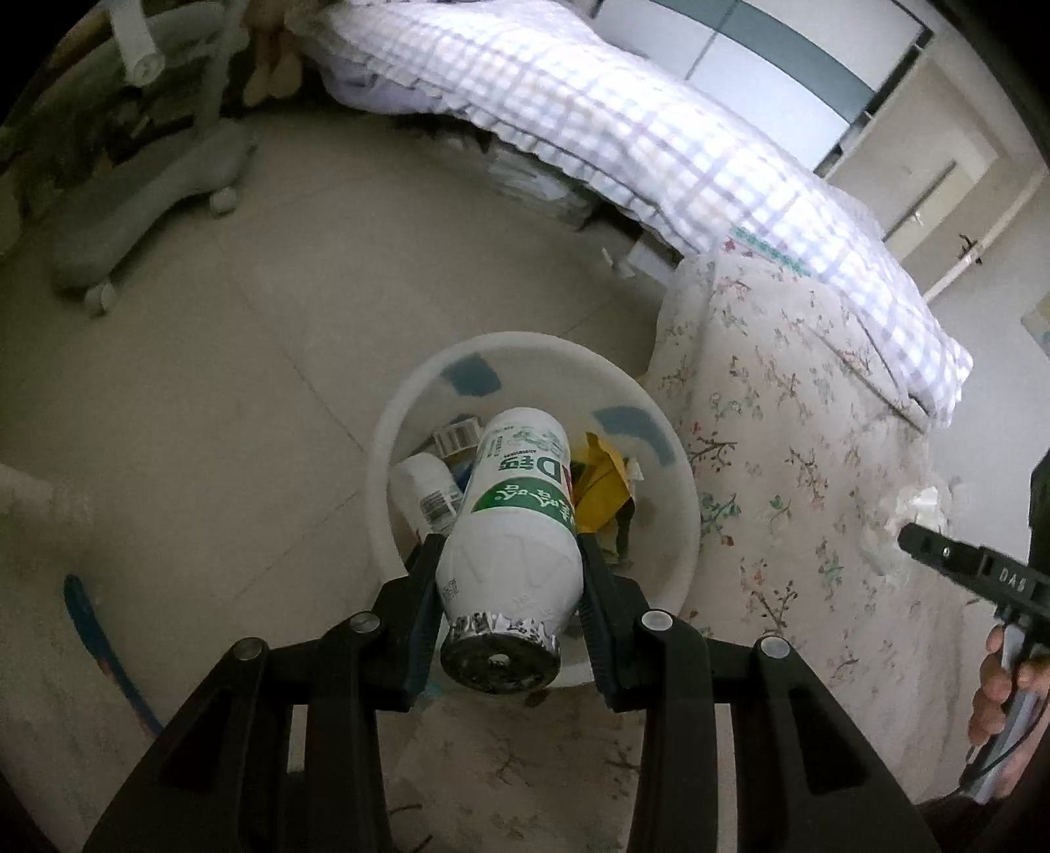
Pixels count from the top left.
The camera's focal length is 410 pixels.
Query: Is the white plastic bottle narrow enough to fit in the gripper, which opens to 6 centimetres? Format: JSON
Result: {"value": true}
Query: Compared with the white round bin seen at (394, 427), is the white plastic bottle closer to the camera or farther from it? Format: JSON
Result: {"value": "closer"}
